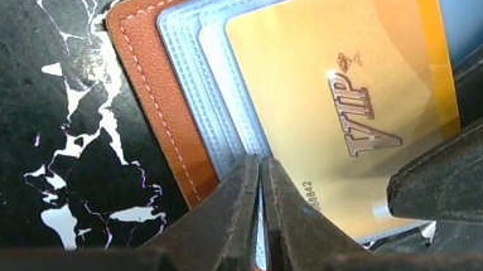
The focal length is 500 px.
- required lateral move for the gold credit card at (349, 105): right
